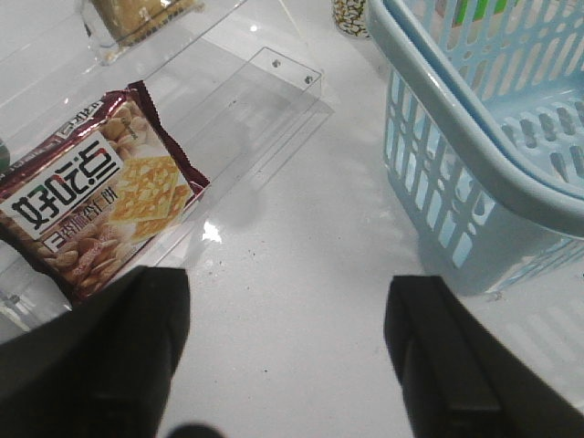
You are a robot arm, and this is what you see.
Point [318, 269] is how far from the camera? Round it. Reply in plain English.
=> The camera sees point [318, 269] at a depth of 0.39 metres.
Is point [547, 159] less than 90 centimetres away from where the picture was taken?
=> Yep
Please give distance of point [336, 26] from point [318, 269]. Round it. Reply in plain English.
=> Going straight from point [336, 26] to point [318, 269] covers 0.33 metres.
